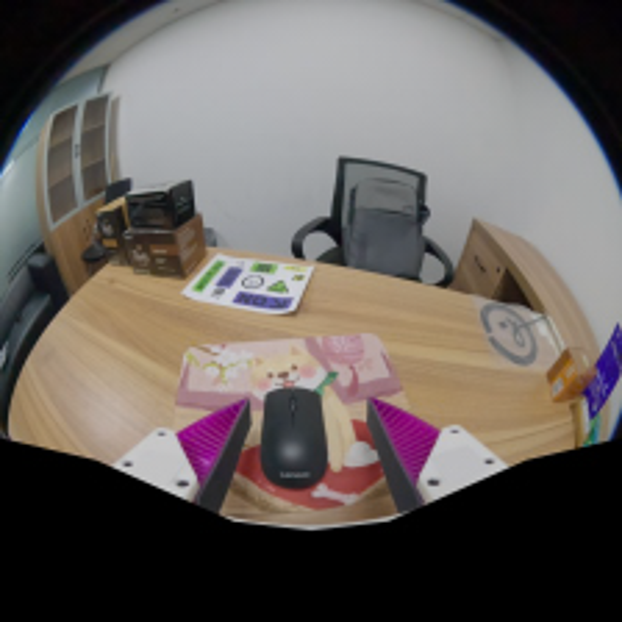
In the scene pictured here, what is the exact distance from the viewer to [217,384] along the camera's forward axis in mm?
255

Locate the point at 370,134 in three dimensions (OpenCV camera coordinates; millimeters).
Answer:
(336, -994, 1081)

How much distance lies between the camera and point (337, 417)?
0.24 metres

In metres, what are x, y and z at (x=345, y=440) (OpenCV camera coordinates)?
(0.034, 0.131, 0.218)

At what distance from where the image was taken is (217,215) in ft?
5.22

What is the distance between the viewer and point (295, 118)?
108.5 centimetres

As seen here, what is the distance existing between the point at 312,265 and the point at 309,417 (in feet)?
1.02

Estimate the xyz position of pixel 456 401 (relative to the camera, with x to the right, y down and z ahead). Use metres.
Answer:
(0.184, 0.116, 0.251)

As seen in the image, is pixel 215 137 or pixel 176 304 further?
pixel 215 137

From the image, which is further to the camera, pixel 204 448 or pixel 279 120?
pixel 279 120

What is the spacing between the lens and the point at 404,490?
71mm

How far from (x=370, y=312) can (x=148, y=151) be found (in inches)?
82.13

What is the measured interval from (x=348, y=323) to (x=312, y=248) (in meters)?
1.43

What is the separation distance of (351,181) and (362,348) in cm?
90.8

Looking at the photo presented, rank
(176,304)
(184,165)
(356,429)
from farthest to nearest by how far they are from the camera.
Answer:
(184,165) → (176,304) → (356,429)

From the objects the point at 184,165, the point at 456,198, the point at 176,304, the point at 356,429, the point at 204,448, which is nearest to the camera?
the point at 204,448

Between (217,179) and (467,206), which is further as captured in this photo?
(217,179)

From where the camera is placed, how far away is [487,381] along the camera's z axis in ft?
0.88

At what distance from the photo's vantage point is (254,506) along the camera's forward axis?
0.16 meters

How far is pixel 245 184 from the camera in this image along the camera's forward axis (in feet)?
4.67

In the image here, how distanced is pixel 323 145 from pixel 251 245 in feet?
2.91

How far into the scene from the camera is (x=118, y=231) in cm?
36.7

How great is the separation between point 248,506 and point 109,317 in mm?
374
